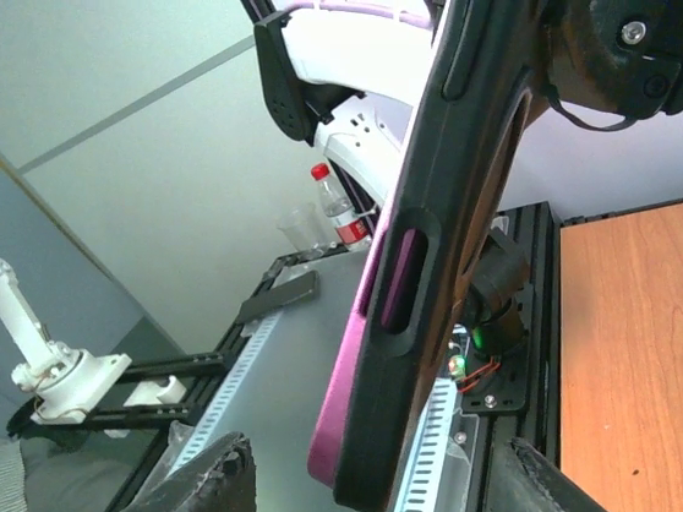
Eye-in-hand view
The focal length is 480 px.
the black case at pixel (469, 125) depth along approach from the fingertips: 1.4 cm
Up or down in image to aim the jaws at the black case at pixel (469, 125): Up
lateral correction for the black case at pixel (469, 125): Right
